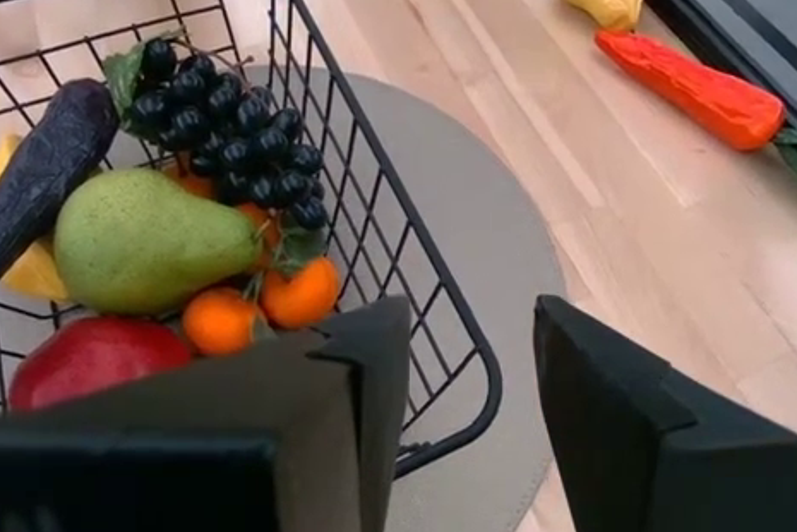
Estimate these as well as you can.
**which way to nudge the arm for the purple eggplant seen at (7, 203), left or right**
Left.

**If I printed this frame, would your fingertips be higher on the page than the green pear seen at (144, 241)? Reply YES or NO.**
NO.

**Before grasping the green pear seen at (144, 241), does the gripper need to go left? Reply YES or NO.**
YES.

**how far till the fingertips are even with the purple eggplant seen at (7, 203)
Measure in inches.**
5.8in.

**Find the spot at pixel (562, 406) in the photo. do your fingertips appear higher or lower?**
Higher.

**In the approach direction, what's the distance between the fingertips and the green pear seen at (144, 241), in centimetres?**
15.1cm.

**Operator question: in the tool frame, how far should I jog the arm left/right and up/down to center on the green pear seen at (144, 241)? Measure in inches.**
Left by 5.4in and down by 1.5in.

